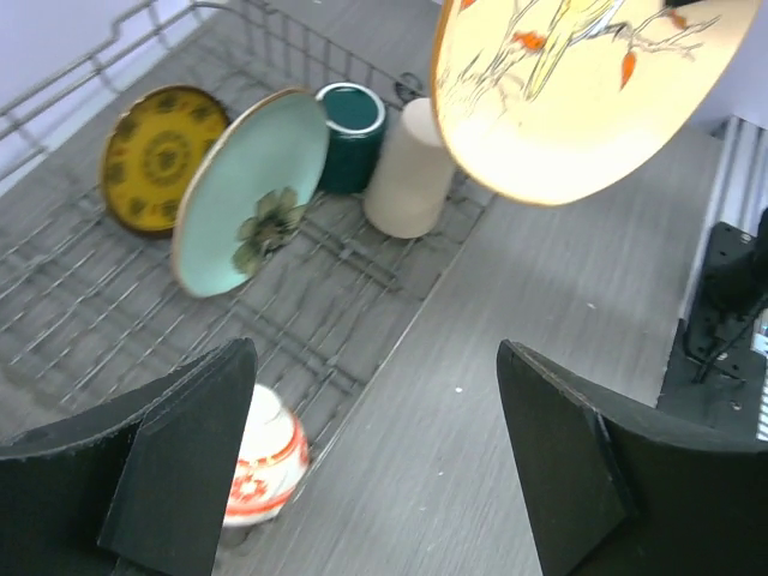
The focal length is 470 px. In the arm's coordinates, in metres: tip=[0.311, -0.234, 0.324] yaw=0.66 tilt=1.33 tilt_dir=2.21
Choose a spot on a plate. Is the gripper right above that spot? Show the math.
Plate: pixel (558, 93)
Going straight down, the gripper lands at: (345, 459)
Offset right in the picture ≈ 0.111 m
Offset up in the picture ≈ 0.173 m
Picture right, in the arm's axes = (cos(yaw), sin(yaw)) = (cos(0.66), sin(0.66)) = (0.790, 0.613)
Picture up, in the arm's axes = (-sin(yaw), cos(yaw)) = (-0.613, 0.790)
Move = offset right * picture right + offset up * picture up = 0.111 * (0.790, 0.613) + 0.173 * (-0.613, 0.790) = (-0.018, 0.205) m
New position = tip + move = (0.311, -0.234) + (-0.018, 0.205) = (0.293, -0.029) m
Distance to move = sqrt((-0.018)^2 + 0.205^2) = 0.206 m
Lined up (within 0.02 m)? 0.206 >= 0.02, so no
